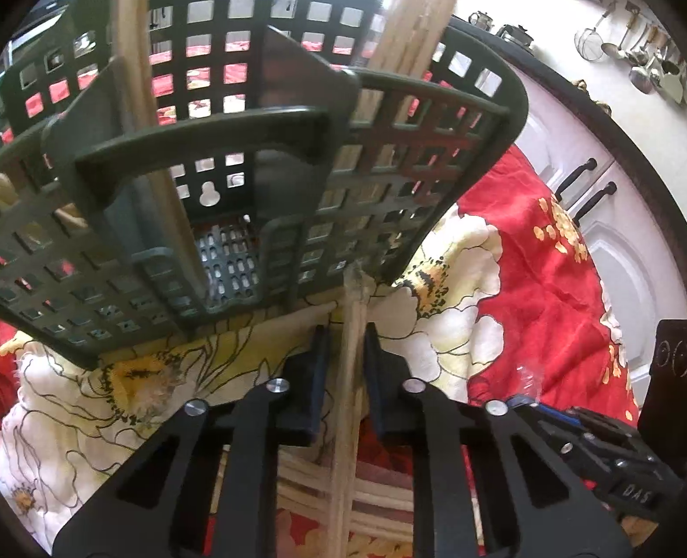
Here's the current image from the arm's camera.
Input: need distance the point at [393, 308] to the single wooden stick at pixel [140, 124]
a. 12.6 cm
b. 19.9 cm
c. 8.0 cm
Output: a
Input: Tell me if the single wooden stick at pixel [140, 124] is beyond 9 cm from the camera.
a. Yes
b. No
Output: b
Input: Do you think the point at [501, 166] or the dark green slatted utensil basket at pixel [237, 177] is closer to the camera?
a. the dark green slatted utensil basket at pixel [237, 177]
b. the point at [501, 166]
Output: a
